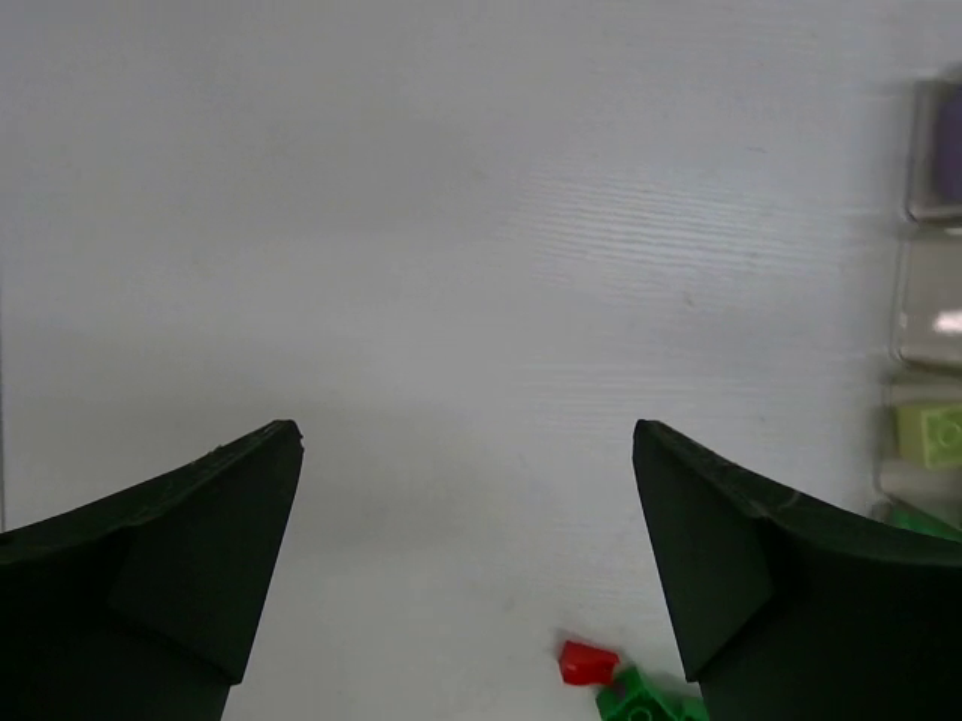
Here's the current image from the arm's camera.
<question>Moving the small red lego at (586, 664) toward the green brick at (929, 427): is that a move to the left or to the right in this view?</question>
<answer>right</answer>
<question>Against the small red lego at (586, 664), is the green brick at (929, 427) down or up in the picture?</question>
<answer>up</answer>
